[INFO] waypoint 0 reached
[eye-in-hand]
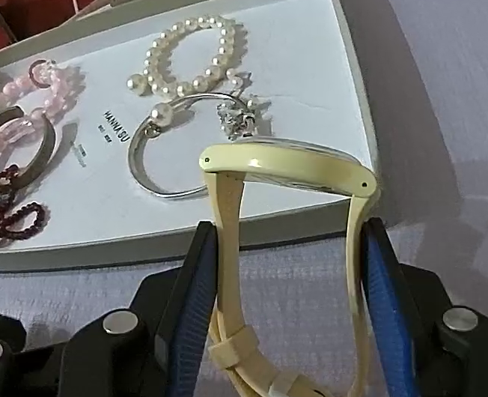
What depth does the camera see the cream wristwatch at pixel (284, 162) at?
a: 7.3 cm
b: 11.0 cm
b
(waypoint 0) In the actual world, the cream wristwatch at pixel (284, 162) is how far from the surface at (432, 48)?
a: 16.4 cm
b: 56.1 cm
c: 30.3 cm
a
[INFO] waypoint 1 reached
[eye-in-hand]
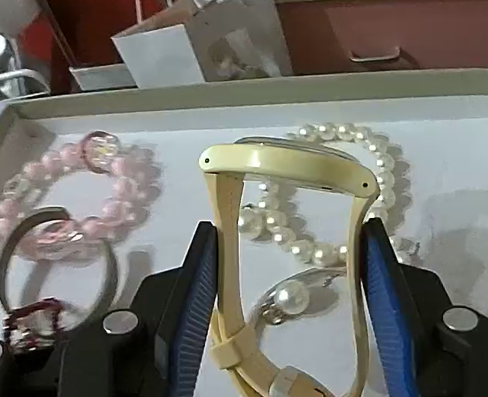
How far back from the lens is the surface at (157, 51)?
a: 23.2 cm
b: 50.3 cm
b
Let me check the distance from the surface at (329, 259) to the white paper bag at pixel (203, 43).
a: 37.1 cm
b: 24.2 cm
a
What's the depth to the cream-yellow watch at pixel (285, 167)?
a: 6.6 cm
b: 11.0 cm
b
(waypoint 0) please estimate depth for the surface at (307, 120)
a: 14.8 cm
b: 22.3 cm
b
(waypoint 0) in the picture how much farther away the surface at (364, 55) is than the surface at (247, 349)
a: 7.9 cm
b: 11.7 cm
b
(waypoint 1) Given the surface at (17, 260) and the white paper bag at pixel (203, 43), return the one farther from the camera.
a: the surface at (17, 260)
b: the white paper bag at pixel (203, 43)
b
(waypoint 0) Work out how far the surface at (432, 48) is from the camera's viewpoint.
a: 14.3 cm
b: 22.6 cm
b
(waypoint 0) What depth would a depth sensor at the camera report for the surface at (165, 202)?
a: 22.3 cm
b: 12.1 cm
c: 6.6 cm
a
